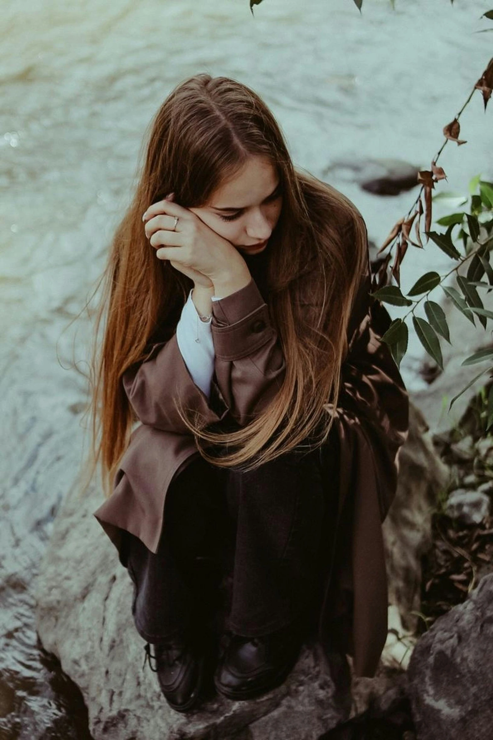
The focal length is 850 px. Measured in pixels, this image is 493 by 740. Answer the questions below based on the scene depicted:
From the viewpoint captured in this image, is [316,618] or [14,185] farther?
[14,185]

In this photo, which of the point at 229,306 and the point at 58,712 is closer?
the point at 229,306

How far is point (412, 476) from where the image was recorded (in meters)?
2.06

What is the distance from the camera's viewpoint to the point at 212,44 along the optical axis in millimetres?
4312

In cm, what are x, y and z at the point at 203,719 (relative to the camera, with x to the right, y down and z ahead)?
(-8, 68, 167)

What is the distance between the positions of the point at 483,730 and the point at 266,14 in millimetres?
3969

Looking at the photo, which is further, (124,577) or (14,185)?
(14,185)

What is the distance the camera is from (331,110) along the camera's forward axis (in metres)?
3.88

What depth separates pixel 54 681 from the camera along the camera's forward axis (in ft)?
6.45

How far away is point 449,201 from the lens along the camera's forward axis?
189cm

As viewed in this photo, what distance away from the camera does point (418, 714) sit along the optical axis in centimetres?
164

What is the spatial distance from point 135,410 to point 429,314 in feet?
1.80

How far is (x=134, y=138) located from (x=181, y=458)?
2.68m

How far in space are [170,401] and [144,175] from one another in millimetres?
385

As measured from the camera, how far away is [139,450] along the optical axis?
1.52 meters

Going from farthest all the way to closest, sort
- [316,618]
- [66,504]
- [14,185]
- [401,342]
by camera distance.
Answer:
1. [14,185]
2. [66,504]
3. [316,618]
4. [401,342]

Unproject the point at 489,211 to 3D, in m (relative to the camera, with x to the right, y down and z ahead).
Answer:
(0.52, -0.34, 1.83)

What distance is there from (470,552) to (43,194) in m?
2.34

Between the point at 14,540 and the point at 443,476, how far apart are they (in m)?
1.16

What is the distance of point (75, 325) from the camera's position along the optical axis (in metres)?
3.00

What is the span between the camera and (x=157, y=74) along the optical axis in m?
4.18

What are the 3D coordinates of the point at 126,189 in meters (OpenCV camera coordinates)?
(-0.50, -0.75, 3.54)

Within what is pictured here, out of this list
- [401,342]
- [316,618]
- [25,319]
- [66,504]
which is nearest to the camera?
[401,342]
